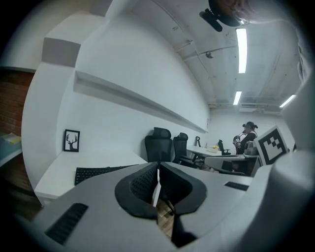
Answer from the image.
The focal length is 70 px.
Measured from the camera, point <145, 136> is 105.2 cm away.
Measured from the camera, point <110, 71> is 55.5 cm away.
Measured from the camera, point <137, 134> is 99.9 cm away.
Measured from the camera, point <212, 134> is 387.5 cm away.
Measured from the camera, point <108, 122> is 74.0 cm away.
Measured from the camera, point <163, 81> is 107.1 cm away.
